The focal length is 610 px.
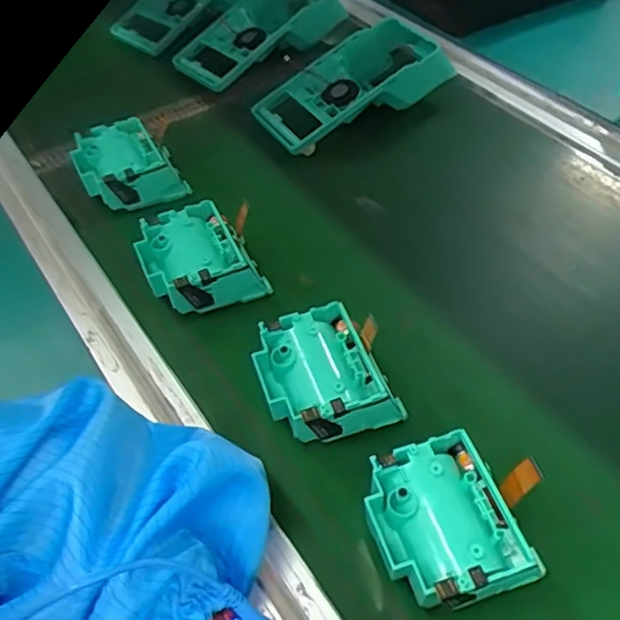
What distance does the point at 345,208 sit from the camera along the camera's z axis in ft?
2.115

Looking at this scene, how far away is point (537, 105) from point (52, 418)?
0.506m

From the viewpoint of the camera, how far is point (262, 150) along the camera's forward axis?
605 millimetres

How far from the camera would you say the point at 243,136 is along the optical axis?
61.7cm

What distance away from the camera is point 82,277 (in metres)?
0.471

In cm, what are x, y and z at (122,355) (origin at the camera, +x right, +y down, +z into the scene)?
(-12.7, 3.1, 41.6)

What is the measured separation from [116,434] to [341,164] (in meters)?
0.364

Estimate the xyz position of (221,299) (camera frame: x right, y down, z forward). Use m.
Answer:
(-0.063, -0.008, 0.436)

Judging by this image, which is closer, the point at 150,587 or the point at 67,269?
the point at 150,587

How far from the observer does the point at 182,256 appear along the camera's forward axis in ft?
1.452

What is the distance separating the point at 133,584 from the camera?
24.3 cm

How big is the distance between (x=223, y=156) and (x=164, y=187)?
107mm

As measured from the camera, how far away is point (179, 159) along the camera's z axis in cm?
59.6

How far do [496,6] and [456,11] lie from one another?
0.219 feet

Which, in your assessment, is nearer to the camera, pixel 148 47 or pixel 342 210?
pixel 342 210

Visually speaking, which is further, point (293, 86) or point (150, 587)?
point (293, 86)

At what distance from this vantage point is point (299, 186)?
612 mm

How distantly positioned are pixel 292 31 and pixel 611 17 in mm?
417

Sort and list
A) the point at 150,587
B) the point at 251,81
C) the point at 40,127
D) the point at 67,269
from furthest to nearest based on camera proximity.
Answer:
the point at 251,81 → the point at 40,127 → the point at 67,269 → the point at 150,587

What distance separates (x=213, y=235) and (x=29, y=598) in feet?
0.878

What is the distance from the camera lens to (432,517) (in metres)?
0.299

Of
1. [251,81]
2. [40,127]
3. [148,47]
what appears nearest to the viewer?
[40,127]

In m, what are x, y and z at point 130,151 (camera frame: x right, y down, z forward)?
(-0.153, -0.135, 0.522)
